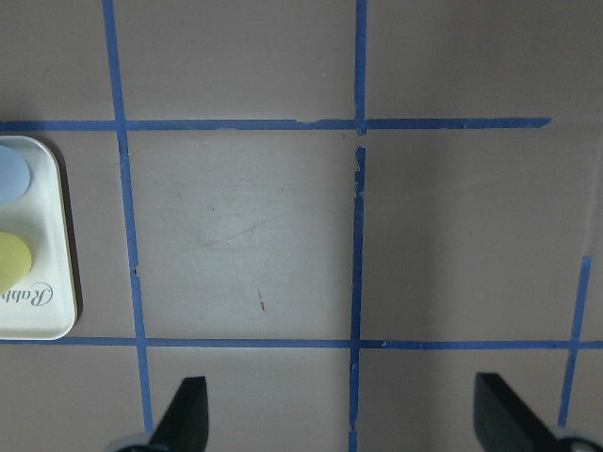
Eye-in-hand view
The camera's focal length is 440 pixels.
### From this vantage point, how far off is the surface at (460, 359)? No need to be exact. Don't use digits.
Four hundred eighty-nine millimetres.

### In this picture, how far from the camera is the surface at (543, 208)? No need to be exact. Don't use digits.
Four hundred forty-seven millimetres.

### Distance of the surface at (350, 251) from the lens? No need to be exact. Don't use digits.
Four hundred sixty-three millimetres.

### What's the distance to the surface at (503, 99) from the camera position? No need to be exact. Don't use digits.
Four hundred twenty-three millimetres.

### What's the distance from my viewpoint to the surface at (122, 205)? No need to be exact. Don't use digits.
Four hundred fifty-seven millimetres.

